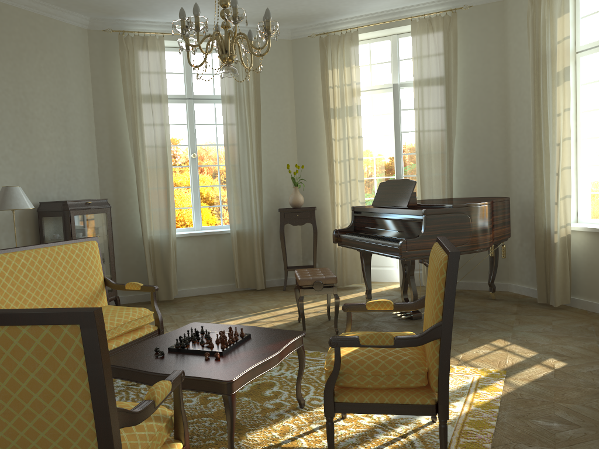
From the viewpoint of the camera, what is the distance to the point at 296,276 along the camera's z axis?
5061mm

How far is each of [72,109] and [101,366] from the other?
18.1 ft

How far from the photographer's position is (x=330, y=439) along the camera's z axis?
2.47 metres

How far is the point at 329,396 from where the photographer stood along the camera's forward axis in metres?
2.45

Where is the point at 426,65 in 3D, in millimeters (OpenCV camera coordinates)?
(1568, -1973, 6421)

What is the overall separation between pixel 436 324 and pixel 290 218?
15.6ft

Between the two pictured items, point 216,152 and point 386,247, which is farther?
point 216,152

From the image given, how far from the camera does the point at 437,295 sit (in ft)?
7.83

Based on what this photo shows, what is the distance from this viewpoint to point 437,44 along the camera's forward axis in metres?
6.35

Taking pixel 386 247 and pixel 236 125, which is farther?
pixel 236 125

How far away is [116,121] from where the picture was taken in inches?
261

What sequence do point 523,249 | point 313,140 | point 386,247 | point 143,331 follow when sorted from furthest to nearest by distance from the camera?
1. point 313,140
2. point 523,249
3. point 386,247
4. point 143,331

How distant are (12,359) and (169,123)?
17.9 feet

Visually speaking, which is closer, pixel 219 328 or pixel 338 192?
pixel 219 328

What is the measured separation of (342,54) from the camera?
6861mm

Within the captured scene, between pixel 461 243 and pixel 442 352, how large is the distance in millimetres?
2474

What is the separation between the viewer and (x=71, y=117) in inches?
245

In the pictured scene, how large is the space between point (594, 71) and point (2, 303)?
581 cm

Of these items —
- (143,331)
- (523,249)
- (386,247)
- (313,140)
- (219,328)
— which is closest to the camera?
(219,328)

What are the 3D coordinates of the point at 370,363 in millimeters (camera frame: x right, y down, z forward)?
(341, 666, 2488)

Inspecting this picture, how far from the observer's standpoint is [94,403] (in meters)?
1.53

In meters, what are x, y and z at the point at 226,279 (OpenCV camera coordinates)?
(-1.02, 0.77, 7.21)

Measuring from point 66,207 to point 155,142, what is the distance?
1.53 m
